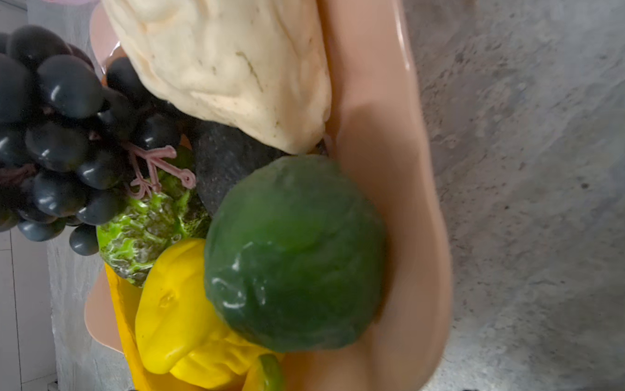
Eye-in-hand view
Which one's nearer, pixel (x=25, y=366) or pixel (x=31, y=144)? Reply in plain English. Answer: Pixel (x=31, y=144) is nearer the lens.
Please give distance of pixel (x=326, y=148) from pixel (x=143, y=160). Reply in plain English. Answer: 78 mm
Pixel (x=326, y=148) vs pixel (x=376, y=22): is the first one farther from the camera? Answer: yes
